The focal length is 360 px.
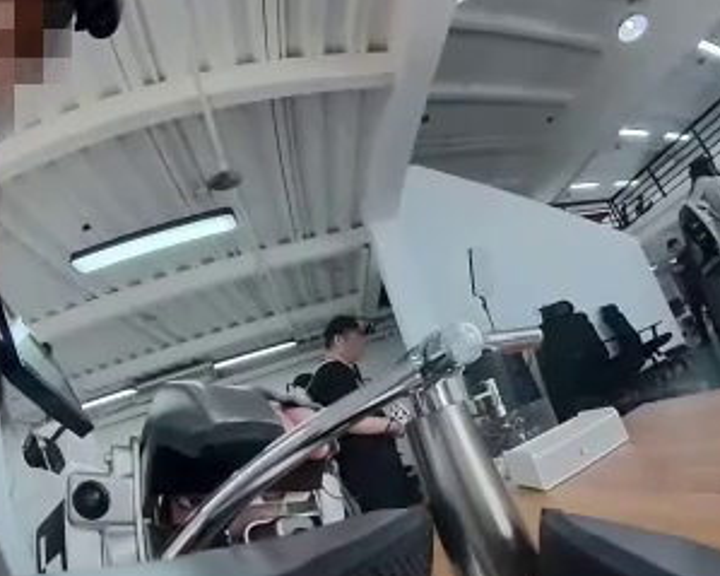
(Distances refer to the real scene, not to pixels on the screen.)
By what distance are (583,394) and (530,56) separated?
20.056ft

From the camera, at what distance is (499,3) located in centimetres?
474.4

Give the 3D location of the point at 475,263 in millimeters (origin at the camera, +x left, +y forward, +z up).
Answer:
(-921, 2865, 211)

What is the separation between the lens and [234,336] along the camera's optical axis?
519.7cm

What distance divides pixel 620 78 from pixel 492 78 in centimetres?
253.6

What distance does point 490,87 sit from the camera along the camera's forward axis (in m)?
6.127

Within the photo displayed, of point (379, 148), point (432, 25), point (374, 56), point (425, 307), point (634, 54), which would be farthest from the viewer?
point (634, 54)

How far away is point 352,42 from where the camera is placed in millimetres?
1915

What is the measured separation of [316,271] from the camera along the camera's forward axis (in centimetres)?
448.4

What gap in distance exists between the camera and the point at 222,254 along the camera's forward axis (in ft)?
11.860

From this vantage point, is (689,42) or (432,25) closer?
(432,25)

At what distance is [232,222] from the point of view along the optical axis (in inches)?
102.48

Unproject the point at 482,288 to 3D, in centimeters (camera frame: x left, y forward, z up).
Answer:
(-98.6, 285.8, 1.2)

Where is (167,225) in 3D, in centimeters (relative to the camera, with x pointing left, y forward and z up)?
(128.4, 247.3, 41.6)

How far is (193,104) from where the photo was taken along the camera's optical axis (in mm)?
1860

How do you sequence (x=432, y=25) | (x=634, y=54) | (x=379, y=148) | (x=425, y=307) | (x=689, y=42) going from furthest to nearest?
(x=634, y=54) > (x=689, y=42) > (x=425, y=307) > (x=379, y=148) > (x=432, y=25)

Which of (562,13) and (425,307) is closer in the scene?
(425,307)

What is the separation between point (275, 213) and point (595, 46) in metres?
6.700

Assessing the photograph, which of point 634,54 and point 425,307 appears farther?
point 634,54

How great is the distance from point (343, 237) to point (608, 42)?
260.79 inches

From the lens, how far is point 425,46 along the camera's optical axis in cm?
172.8

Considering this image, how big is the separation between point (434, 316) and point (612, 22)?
6.682 metres

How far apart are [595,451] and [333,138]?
8.430 ft
